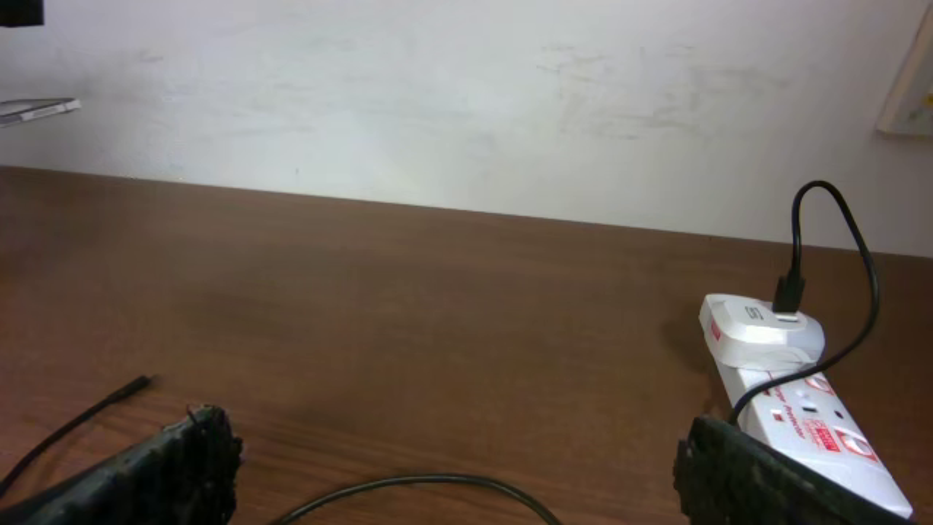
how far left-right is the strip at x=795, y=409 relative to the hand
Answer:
right 21.4cm
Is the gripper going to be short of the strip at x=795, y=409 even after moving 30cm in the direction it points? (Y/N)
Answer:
N
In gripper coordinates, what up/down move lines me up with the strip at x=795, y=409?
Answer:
down 14.2cm
